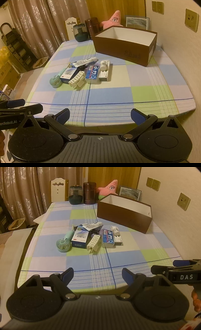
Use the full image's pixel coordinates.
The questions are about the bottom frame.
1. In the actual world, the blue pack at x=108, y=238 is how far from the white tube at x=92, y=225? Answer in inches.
4.8
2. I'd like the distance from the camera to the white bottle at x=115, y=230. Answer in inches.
17.2
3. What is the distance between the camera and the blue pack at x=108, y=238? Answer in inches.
16.4
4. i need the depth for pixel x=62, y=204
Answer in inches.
28.7
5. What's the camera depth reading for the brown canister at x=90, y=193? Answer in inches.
26.7
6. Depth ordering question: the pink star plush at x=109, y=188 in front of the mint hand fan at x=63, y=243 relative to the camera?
no
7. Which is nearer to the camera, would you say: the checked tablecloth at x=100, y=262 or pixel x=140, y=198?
checked tablecloth at x=100, y=262
